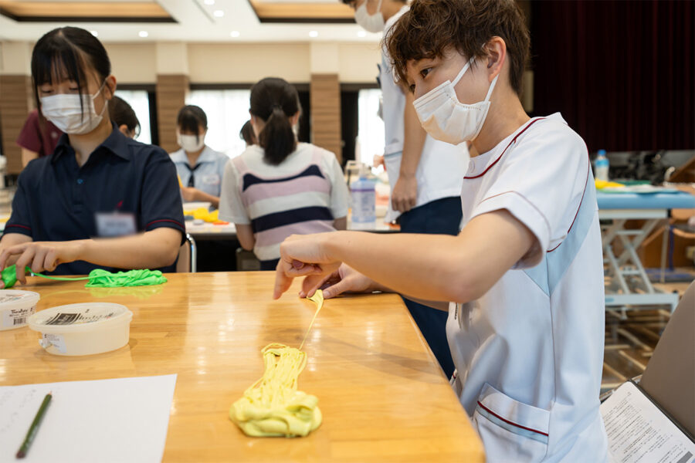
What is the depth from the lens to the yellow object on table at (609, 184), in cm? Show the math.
Edges: (595, 185), (624, 185)
Physical size across the view ≈ 20.0 cm
Size in the image = 624 - 595 = 29 px
Focal length ≈ 540 px
Distance = focal length · physical size / size in the image = 540 · 20.0 / 29 = 372.4 cm
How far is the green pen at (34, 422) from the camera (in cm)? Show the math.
Edges: (51, 393), (19, 459)
Physical size across the view ≈ 7.9 cm
Size in the image = √((51 - 19)² + (459 - 393)²) = 73 px
Distance = focal length · physical size / size in the image = 540 · 7.9 / 73 = 58.4 cm
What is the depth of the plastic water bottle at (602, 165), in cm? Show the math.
Edges: (601, 149), (601, 180)
Physical size across the view ≈ 26.0 cm
Size in the image = 180 - 149 = 31 px
Distance = focal length · physical size / size in the image = 540 · 26.0 / 31 = 452.9 cm
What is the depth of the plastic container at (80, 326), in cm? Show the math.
Edges: (28, 325), (132, 318)
Physical size across the view ≈ 15.7 cm
Size in the image = √((132 - 28)² + (325 - 318)²) = 104 px
Distance = focal length · physical size / size in the image = 540 · 15.7 / 104 = 81.5 cm
